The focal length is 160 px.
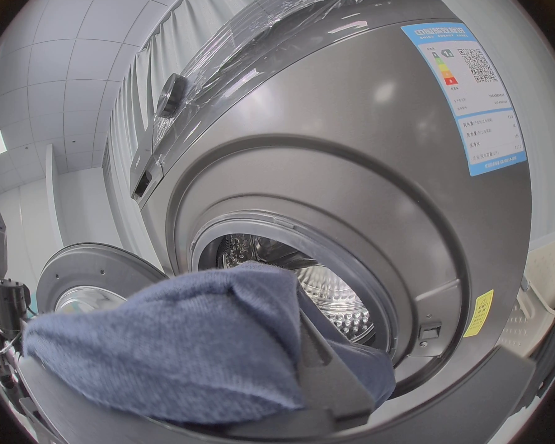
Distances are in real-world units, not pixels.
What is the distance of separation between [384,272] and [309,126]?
0.414 feet

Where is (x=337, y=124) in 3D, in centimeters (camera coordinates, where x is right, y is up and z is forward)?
(4.0, 6.4, 9.3)

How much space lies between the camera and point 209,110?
0.438 feet

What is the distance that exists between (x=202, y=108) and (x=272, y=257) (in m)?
0.486

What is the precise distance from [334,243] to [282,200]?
5.8 cm

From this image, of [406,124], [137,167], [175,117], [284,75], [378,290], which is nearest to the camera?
[406,124]

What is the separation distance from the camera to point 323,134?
101 mm

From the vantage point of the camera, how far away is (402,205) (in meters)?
0.093

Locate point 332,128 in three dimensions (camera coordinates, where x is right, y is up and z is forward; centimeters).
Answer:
(3.7, 6.3, 9.6)

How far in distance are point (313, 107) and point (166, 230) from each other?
0.986 feet

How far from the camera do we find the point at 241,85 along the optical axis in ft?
0.364

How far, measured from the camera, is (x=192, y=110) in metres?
0.140

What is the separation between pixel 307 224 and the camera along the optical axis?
13.6 cm

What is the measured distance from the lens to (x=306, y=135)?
10.6cm

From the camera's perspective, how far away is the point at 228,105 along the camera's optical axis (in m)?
0.123

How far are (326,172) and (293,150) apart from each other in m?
0.030

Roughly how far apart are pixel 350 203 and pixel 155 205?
317 mm

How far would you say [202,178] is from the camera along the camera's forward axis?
0.592 ft

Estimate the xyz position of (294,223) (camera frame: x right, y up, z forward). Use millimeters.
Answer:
(15, -1, 137)

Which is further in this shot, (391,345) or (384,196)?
(391,345)

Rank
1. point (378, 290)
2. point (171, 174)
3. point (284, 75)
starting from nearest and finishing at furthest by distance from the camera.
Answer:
point (284, 75), point (378, 290), point (171, 174)

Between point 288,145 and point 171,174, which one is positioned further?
point 171,174
